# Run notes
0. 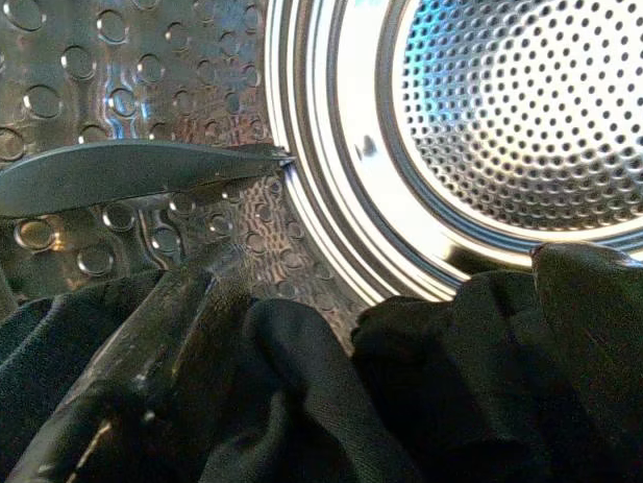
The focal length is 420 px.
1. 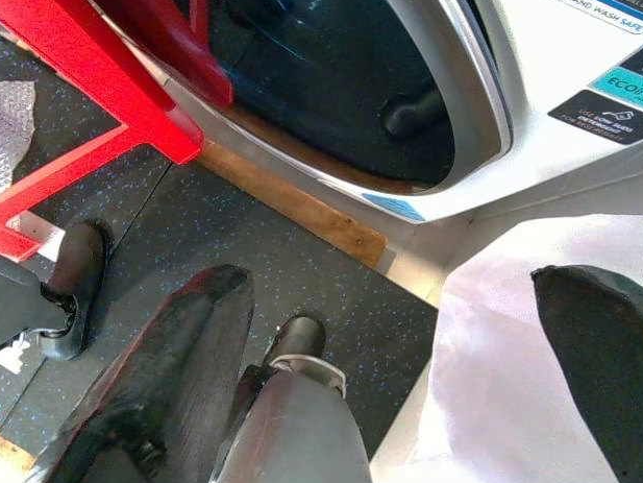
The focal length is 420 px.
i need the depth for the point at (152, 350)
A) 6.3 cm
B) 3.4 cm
A) 6.3 cm
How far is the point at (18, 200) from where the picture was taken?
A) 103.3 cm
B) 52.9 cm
B) 52.9 cm
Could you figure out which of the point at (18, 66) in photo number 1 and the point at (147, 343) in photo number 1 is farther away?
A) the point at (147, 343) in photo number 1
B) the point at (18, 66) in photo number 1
B) the point at (18, 66) in photo number 1
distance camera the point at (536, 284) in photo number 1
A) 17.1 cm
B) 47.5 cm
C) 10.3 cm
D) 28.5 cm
C) 10.3 cm
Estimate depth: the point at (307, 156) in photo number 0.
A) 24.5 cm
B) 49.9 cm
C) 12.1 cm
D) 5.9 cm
B) 49.9 cm
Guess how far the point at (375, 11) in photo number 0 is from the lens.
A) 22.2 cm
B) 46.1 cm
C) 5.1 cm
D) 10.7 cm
B) 46.1 cm
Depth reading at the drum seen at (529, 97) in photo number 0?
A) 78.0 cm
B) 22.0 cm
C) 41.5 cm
C) 41.5 cm
